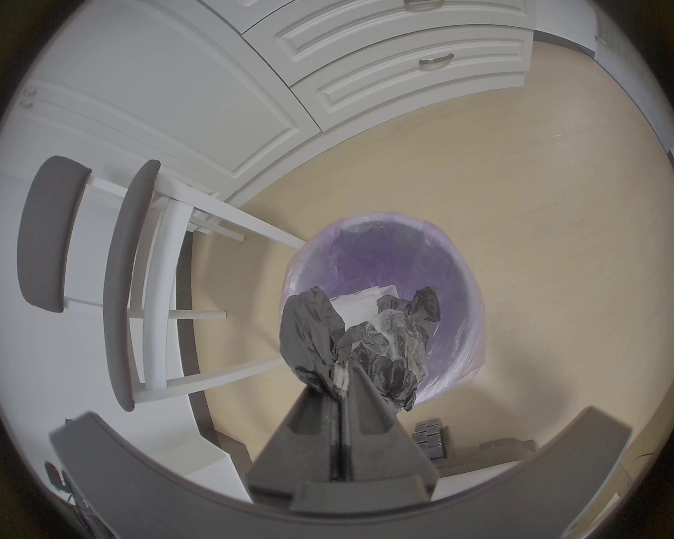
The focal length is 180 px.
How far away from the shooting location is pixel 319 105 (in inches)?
15.89

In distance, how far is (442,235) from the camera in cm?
17.4

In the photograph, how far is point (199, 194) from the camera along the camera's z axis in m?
0.220

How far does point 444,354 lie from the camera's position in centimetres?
17.5

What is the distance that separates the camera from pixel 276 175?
641 mm

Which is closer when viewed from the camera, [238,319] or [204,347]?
[238,319]

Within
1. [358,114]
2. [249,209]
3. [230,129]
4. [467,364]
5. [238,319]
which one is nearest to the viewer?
[467,364]

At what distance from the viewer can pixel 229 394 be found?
631 millimetres

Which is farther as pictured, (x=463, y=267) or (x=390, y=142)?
(x=390, y=142)

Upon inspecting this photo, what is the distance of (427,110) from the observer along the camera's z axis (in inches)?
17.17

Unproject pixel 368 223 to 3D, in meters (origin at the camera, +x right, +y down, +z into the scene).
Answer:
(0.039, -0.056, 0.216)

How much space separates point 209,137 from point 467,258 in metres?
0.762

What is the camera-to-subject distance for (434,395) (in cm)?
15.3

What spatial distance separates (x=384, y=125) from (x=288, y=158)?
34.8cm

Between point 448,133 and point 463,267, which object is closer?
point 463,267

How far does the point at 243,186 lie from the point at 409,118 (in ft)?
2.137

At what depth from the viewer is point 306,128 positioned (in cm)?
46.9

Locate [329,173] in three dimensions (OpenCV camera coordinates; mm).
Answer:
(-24, -319, 558)

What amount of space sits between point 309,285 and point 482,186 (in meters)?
0.469

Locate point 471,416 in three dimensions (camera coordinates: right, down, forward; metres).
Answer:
(0.310, 0.337, 0.284)

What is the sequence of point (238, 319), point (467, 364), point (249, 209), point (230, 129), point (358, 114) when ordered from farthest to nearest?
point (249, 209) > point (238, 319) > point (358, 114) > point (230, 129) > point (467, 364)

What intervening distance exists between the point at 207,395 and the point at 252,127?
1.192m

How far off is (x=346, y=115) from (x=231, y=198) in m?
0.552
